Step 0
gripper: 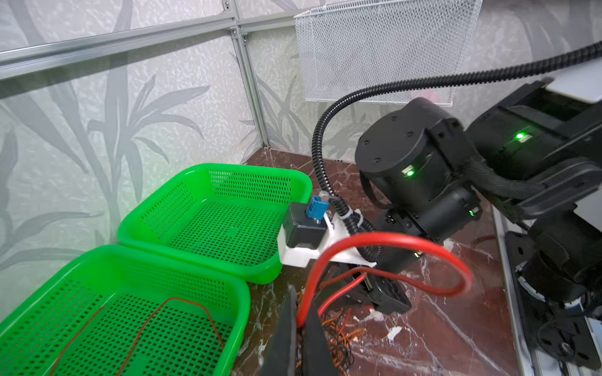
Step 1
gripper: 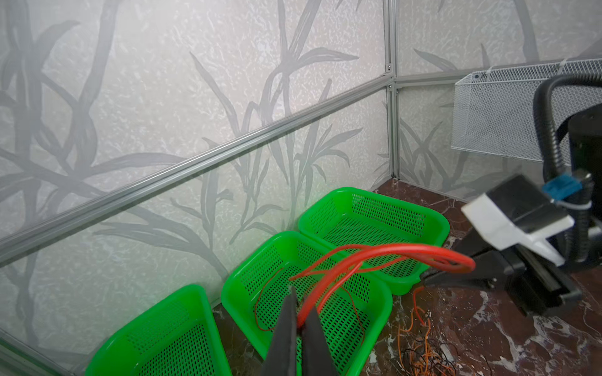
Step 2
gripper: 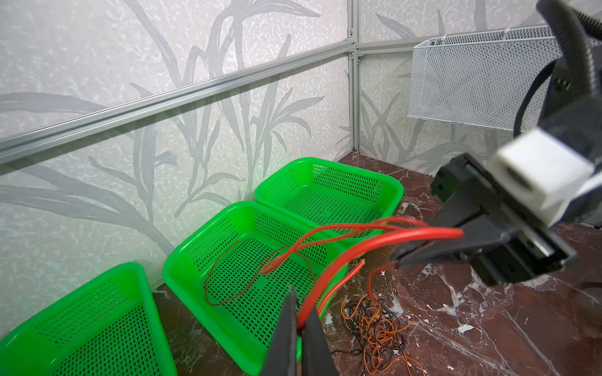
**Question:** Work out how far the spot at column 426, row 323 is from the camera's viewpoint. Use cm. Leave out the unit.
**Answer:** 39.4

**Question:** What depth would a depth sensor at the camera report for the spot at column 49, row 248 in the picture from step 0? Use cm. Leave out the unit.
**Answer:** 39.9

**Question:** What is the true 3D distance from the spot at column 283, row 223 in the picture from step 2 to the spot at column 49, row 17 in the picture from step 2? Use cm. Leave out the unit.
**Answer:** 53.1

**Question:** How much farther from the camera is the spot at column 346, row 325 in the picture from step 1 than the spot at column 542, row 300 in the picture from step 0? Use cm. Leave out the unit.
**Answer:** 16.5

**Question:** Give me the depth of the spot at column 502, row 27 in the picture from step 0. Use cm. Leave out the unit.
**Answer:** 41.3

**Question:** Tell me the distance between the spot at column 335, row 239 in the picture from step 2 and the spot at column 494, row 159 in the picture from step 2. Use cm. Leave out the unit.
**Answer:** 33.3

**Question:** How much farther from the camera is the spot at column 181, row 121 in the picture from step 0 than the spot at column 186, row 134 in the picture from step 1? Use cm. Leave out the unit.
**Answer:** 7.6

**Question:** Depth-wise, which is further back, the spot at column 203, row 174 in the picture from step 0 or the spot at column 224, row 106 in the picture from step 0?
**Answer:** spot at column 224, row 106 in the picture from step 0

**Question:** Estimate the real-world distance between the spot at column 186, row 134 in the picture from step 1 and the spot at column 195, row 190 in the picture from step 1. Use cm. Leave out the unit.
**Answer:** 13.5

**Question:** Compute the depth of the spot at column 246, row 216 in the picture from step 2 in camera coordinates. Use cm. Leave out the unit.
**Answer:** 61.2

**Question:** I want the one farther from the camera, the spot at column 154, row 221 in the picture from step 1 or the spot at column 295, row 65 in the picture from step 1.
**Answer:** spot at column 295, row 65 in the picture from step 1

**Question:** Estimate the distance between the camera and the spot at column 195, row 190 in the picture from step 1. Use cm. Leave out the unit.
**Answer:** 54.9

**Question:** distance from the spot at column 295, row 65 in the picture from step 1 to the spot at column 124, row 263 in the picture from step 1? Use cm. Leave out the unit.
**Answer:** 64.7

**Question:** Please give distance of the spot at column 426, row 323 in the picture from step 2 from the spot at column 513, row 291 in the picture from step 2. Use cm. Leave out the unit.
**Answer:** 18.7

